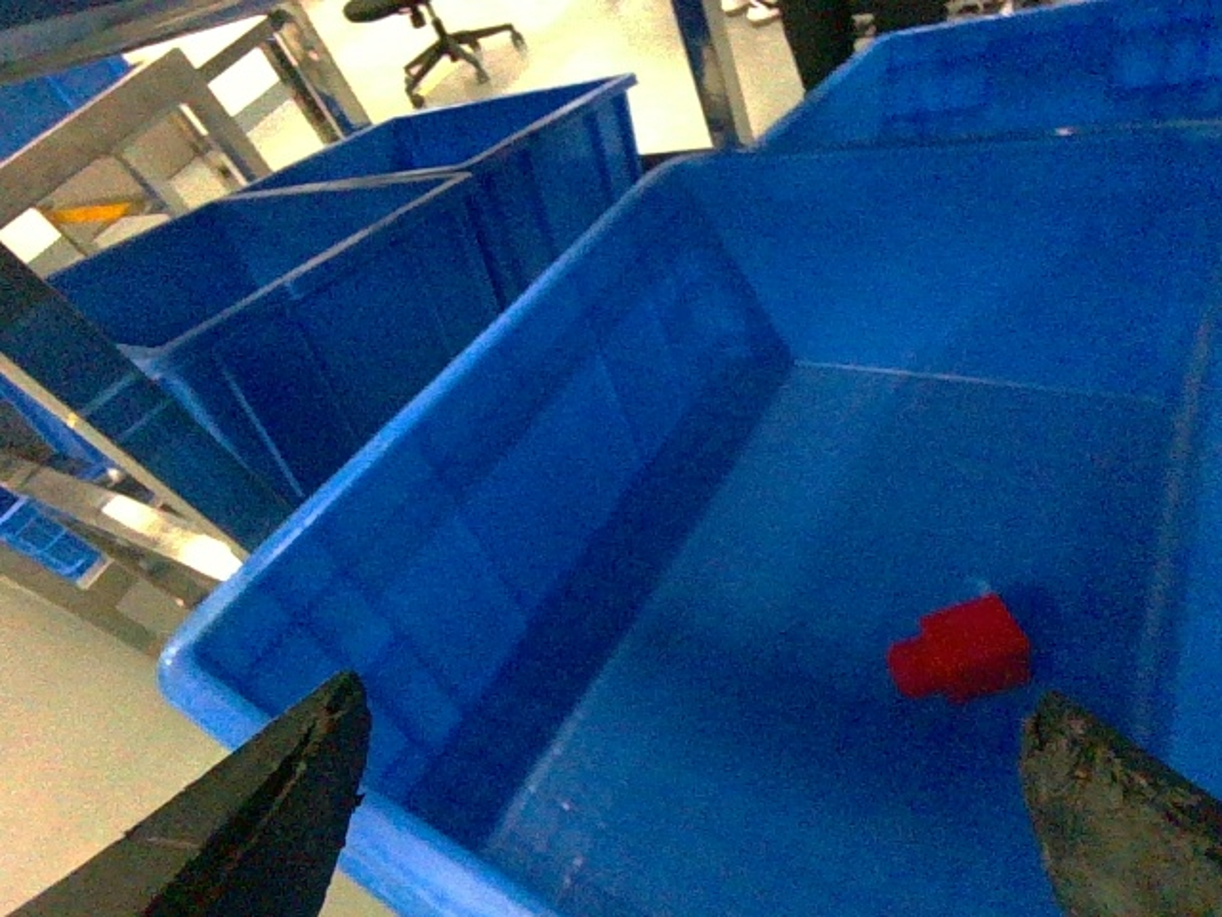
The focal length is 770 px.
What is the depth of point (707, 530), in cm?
48.0
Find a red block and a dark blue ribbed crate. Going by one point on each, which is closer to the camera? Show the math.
Red block: at (959, 648), depth ~ 34.7 cm
Dark blue ribbed crate: at (480, 554), depth ~ 40.9 cm
Depths: 34.7 < 40.9
Closer to the camera: red block
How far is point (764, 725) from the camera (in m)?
0.381
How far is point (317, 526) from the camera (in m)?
0.326
